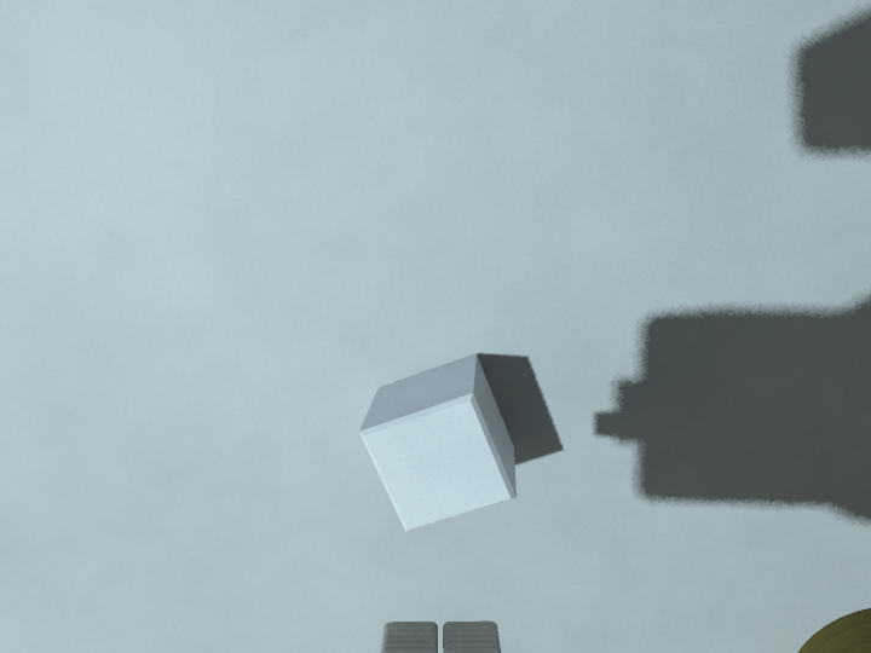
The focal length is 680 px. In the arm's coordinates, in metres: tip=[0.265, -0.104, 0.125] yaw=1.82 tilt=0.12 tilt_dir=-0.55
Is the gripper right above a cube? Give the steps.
Cube: pixel (440, 444)
Spot straight below the gripper: (459, 461)
Error right in the picture ≈ -0.005 m
Error up in the picture ≈ 0.005 m
Picture right, in the arm's axes = (cos(yaw), sin(yaw)) = (cos(1.82), sin(1.82)) = (-0.247, 0.969)
Picture up, in the arm's axes = (-sin(yaw), cos(yaw)) = (-0.969, -0.247)
Move = error right * picture right + error up * picture up = -0.005 * (-0.247, 0.969) + 0.005 * (-0.969, -0.247) = (-0.004, -0.006) m
Target = tip + move = (0.265, -0.104) + (-0.004, -0.006) = (0.261, -0.110) m
Length of the move = sqrt((-0.004)^2 + (-0.006)^2) = 0.007 m
Lined up (within 0.02 m)? 0.007 < 0.02, so yes
